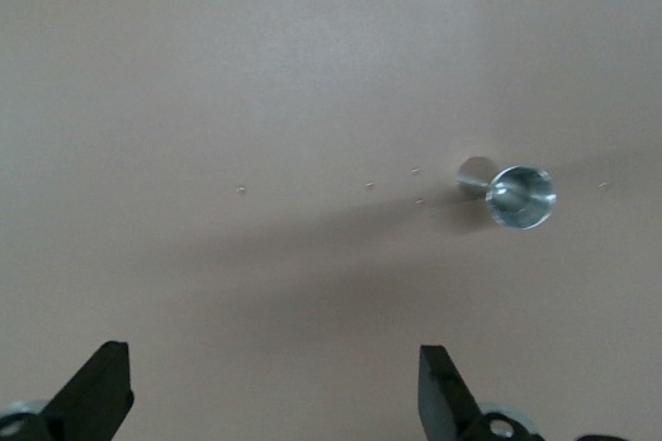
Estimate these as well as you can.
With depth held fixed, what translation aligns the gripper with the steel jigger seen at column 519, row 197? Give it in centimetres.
Right 19 centimetres; up 2 centimetres
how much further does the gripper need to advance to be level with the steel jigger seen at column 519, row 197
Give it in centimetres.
24 centimetres
